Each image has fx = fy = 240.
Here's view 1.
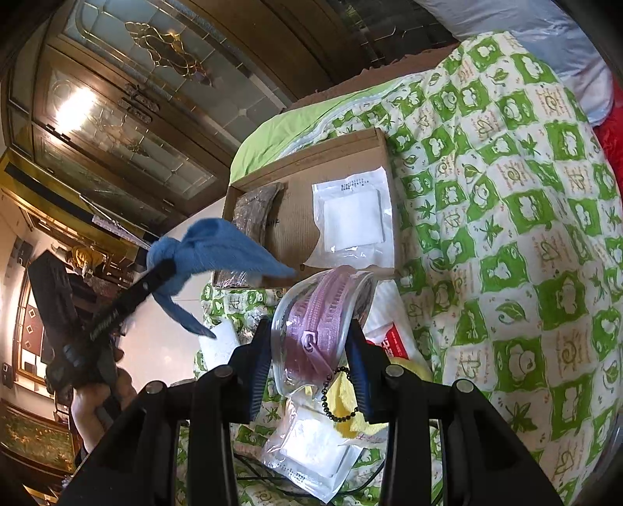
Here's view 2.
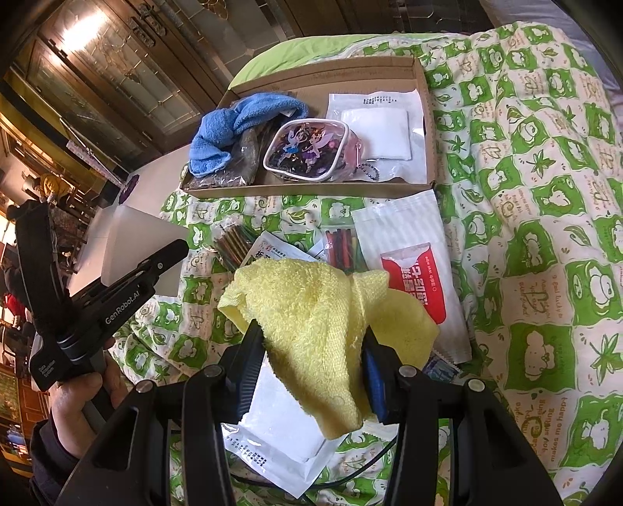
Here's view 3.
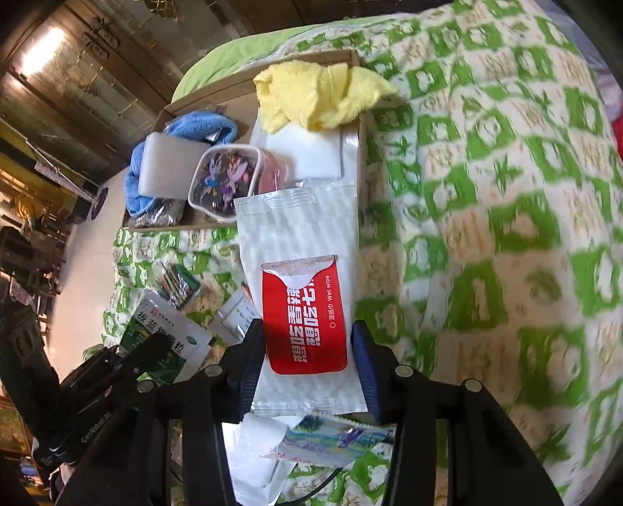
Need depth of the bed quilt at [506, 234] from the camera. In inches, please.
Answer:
The bed quilt at [506, 234] sits about 3.9 inches away.
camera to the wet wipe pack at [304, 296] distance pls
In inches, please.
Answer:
Roughly 4.5 inches.
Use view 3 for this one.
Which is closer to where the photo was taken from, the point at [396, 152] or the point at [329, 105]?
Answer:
Going with the point at [329, 105].
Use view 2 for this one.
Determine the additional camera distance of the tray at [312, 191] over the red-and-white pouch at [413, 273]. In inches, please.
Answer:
By about 2.7 inches.
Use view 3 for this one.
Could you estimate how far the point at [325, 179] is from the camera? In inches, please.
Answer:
I'd estimate 7.7 inches.
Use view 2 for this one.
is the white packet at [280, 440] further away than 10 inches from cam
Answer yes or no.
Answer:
no
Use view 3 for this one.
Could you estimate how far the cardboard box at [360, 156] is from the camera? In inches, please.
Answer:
The camera is 6.9 inches from the cardboard box at [360, 156].
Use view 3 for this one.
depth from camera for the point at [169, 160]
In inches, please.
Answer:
It's 7.8 inches away.
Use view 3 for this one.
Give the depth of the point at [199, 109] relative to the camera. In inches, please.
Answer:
It's roughly 11.0 inches from the lens.
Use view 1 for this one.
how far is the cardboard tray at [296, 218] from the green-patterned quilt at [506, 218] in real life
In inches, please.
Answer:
roughly 11.2 inches
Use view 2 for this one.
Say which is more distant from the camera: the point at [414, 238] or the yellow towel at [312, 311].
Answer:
Probably the point at [414, 238].
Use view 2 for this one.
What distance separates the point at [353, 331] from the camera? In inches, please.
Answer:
Estimated at 3.8 inches.
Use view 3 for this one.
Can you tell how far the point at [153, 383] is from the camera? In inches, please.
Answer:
The depth is 2.5 inches.
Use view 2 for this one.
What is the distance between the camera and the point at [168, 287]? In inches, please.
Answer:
Depth: 8.0 inches.
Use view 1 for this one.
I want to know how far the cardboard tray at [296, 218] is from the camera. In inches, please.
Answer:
14.3 inches.
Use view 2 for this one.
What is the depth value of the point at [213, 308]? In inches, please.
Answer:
The depth is 9.5 inches.
